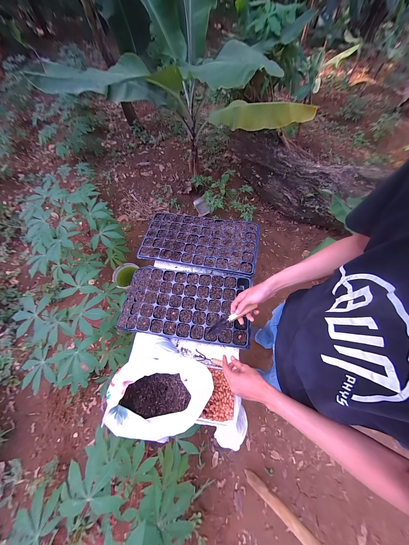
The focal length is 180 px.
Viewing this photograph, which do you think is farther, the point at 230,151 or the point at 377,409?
the point at 230,151

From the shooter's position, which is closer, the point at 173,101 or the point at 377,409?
the point at 377,409

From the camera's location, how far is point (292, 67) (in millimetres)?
1515

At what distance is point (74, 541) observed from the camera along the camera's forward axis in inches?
34.96

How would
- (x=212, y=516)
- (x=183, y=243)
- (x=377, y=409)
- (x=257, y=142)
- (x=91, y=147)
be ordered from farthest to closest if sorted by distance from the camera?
(x=91, y=147), (x=257, y=142), (x=212, y=516), (x=183, y=243), (x=377, y=409)

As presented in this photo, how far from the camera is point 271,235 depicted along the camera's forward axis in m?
1.944

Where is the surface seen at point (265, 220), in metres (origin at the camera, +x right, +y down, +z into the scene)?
(0.695, -0.601, 2.015)

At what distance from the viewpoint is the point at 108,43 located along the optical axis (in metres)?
1.441

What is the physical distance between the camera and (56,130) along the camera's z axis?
1.742 m

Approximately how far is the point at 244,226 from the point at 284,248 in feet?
4.101

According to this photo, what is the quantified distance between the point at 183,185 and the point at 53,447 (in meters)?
2.352

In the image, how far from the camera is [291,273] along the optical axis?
461 mm

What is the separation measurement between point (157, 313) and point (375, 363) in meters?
0.613

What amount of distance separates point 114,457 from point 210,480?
0.646 metres

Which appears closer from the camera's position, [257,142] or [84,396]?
[84,396]

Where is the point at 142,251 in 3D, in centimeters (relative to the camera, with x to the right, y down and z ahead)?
(-28.8, -10.0, 82.0)

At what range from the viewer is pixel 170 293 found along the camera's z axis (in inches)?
28.33

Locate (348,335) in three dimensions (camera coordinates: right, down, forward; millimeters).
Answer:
(222, 97, 271)

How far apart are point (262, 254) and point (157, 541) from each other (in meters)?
1.807

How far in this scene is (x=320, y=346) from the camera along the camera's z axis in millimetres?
337

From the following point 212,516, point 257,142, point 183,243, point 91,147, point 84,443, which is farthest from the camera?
point 91,147

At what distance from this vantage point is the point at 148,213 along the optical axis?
6.149 feet

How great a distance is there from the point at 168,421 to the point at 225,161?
7.724 ft
